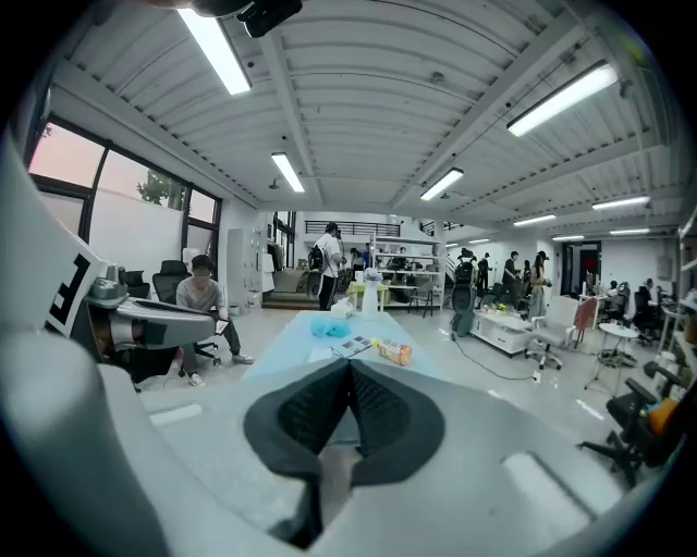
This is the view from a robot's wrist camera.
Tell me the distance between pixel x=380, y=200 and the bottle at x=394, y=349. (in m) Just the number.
4.52
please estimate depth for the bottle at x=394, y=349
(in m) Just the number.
0.50
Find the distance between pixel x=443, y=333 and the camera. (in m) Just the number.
2.61
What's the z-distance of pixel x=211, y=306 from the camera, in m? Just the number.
1.45
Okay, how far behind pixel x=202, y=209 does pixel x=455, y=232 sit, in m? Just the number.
2.79
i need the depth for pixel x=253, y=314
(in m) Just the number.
3.32
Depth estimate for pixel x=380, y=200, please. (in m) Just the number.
4.27
